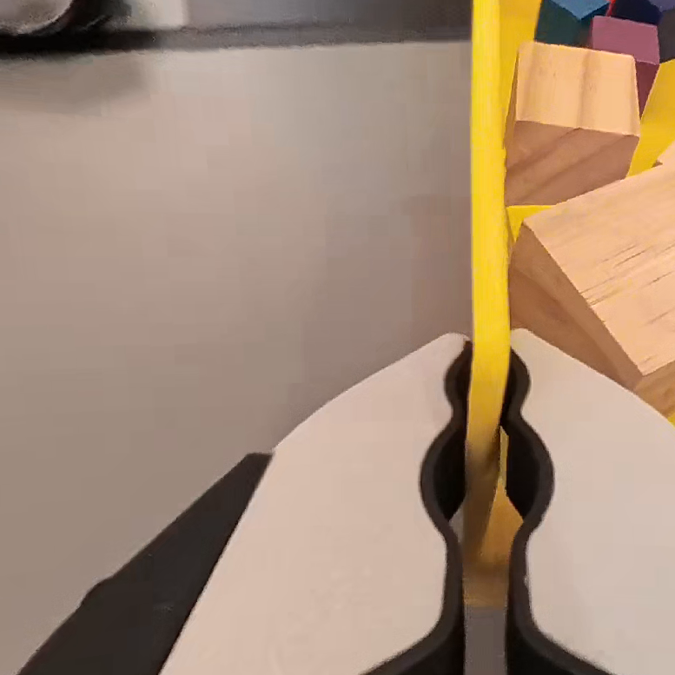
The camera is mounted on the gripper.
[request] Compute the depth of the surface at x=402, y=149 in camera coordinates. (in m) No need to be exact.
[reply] Approx. 0.40 m.
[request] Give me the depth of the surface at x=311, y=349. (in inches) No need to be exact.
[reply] Approx. 13 in.
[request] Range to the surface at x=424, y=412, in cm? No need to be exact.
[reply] Approx. 10 cm.
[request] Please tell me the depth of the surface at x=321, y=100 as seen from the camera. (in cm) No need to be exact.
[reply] Approx. 43 cm.
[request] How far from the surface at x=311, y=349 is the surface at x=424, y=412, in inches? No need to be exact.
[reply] Approx. 9 in.
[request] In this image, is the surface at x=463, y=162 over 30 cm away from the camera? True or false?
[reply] True.
